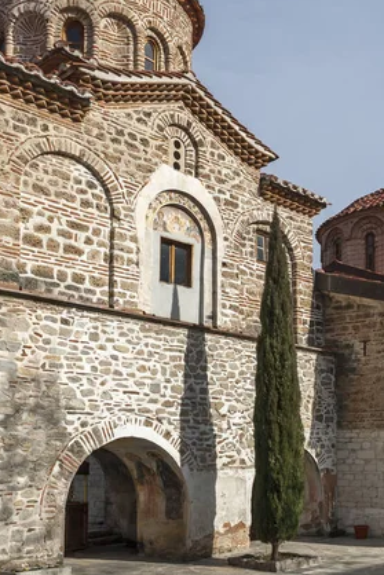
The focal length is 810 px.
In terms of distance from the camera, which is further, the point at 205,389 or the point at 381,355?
the point at 381,355

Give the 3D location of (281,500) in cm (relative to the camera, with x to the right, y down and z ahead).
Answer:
(130, 309, 1194)

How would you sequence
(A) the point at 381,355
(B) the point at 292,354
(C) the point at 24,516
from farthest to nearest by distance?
1. (A) the point at 381,355
2. (B) the point at 292,354
3. (C) the point at 24,516

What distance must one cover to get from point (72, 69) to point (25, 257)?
3.18m

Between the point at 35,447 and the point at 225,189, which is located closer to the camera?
the point at 35,447

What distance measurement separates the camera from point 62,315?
11236 mm

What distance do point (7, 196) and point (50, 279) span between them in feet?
4.28

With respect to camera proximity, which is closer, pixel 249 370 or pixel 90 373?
pixel 90 373

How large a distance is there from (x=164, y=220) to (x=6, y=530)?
5.43m

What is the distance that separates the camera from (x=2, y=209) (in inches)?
429

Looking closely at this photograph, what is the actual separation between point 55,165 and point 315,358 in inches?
265

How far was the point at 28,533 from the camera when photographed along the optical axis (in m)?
10.4

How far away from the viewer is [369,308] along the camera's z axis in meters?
15.9

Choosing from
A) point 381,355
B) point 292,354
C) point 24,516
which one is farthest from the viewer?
point 381,355

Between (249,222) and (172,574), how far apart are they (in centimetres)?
636

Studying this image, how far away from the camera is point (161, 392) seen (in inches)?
490

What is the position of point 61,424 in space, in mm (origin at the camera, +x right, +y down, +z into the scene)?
(-1745, 1826, 11029)

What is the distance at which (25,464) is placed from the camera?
1052 centimetres

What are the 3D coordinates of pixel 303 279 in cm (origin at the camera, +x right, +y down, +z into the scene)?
(220, -15, 1597)

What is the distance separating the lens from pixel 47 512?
10.7 meters

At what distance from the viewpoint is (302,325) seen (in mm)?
15821

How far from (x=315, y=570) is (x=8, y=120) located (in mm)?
7667

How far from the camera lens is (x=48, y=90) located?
11.6 m
